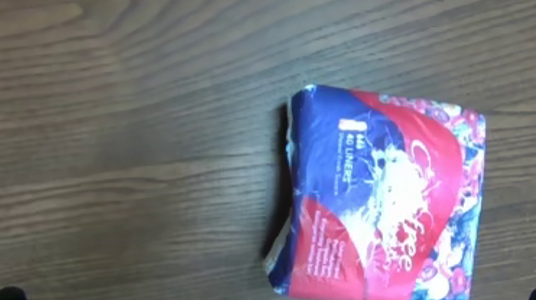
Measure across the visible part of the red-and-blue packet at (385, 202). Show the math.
True span ≈ 11.8 cm
Opposite edges: (293, 189), (478, 215)
Apparent span = √((478 − 293)² + (215 − 189)²) = 187 px
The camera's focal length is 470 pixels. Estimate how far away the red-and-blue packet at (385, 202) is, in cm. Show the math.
Distance = focal length × true span / apparent span = 470 × 11.8 / 187 = 29.7 cm
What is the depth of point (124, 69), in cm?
33.6
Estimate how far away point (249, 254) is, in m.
0.334
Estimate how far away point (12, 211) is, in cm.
32.3
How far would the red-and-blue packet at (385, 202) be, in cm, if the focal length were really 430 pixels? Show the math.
Distance = focal length × true span / apparent span = 430 × 11.8 / 187 = 27.1 cm
